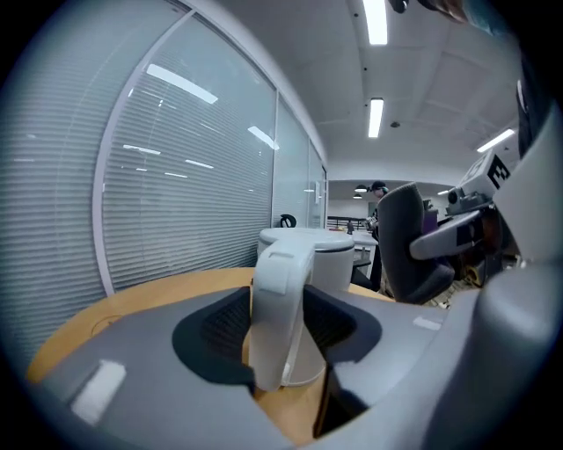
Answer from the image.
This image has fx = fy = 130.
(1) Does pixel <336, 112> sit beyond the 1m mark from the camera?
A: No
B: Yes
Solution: B
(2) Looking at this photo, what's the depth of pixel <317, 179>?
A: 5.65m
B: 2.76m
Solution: B
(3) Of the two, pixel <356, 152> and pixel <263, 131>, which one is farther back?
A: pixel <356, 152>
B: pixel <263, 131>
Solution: A
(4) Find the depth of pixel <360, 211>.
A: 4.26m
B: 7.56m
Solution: A
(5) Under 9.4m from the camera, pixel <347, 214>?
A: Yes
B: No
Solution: A
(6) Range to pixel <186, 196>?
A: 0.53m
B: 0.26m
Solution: A
